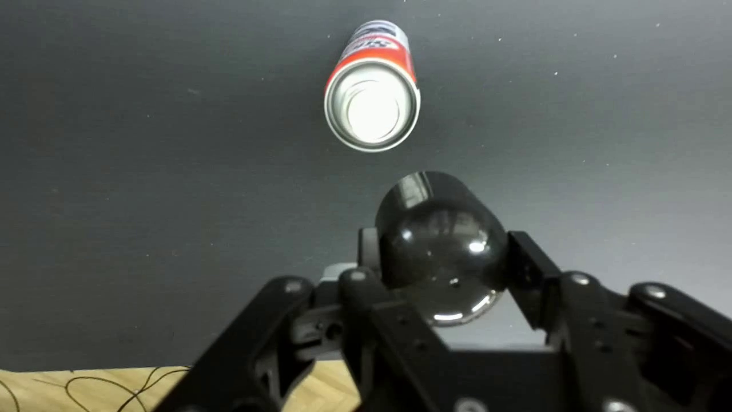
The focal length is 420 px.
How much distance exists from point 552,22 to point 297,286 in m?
0.318

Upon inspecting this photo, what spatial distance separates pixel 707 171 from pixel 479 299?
364 millimetres

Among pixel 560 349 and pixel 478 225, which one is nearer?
pixel 560 349

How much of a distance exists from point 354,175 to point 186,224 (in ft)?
0.625

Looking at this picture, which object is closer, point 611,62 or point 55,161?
point 611,62

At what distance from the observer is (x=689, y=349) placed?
10.4 cm

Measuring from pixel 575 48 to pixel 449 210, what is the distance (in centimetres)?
26.1

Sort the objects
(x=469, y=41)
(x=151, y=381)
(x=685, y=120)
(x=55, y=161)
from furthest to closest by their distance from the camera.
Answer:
(x=151, y=381), (x=55, y=161), (x=685, y=120), (x=469, y=41)

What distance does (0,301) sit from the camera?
51.8 centimetres

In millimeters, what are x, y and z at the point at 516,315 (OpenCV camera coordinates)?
(172, 124, 489)

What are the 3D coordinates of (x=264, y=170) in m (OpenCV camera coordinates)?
(-0.102, -0.037, 0.409)

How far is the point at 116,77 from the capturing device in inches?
14.54

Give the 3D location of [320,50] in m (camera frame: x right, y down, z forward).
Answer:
(-0.040, -0.131, 0.349)

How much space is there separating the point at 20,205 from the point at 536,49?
52.9 centimetres

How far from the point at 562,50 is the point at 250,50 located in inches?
10.08

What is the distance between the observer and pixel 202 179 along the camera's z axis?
41.8 centimetres

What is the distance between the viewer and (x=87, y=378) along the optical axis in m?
1.370

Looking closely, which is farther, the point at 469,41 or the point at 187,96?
the point at 187,96

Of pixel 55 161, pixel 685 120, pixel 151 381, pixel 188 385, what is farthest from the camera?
pixel 151 381

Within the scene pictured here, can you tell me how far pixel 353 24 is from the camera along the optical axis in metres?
0.338

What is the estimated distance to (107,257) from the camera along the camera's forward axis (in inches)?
18.68

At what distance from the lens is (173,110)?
1.254ft

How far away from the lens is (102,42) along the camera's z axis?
354mm
